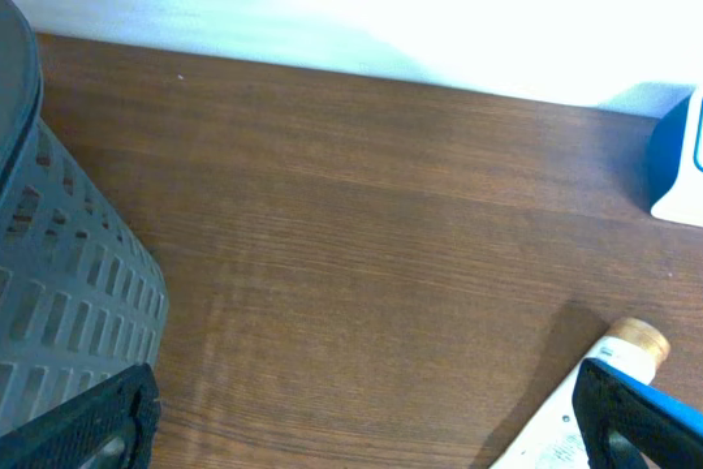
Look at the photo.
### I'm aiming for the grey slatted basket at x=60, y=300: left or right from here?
left

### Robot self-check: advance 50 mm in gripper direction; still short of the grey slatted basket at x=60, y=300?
yes

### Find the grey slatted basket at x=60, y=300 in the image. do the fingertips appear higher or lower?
lower

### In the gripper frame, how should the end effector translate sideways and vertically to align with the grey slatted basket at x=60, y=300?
left by 163 mm and down by 56 mm

